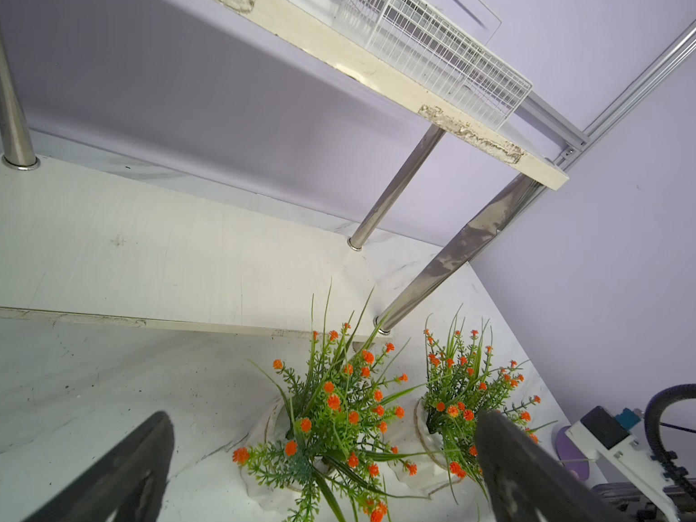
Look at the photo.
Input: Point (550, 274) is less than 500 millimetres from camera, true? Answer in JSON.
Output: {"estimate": false}
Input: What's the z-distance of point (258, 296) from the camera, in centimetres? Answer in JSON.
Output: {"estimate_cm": 37.8}
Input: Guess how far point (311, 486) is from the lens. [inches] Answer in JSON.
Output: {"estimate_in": 8.7}
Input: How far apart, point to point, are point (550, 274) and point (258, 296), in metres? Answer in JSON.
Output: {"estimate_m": 0.778}
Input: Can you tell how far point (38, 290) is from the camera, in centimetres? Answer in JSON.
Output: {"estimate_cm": 25.5}
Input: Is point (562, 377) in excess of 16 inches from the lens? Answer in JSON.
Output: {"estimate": true}
